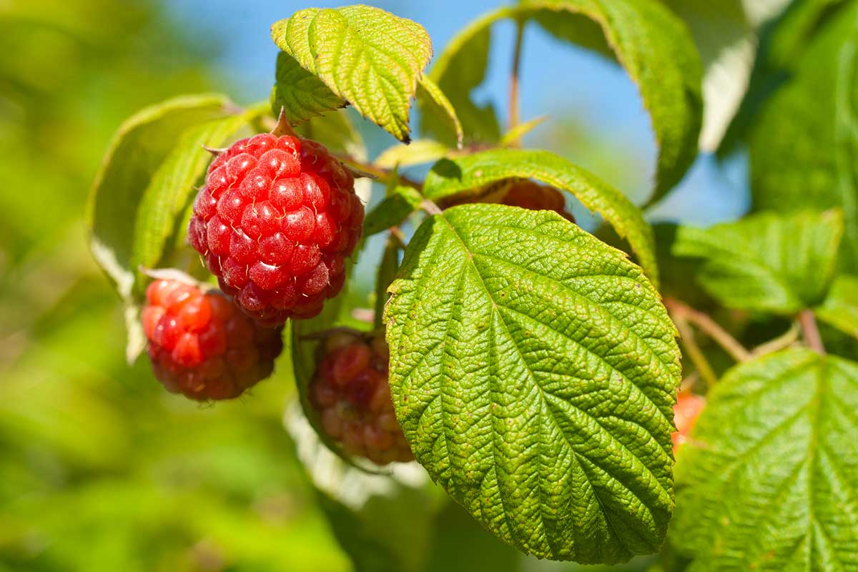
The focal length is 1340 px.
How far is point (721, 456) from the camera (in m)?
0.16
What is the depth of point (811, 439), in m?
0.16
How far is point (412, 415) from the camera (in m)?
0.14
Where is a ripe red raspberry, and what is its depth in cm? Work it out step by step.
Pixel: (277, 226)
Opposite edges: (269, 134), (284, 322)
Apparent size = sqrt((284 - 269)**2 + (322 - 134)**2) = 189 px
Physical size ~ 2.0 cm
Depth = focal length * physical size / apparent size = 1340 * 2.0 / 189 = 14.2 cm
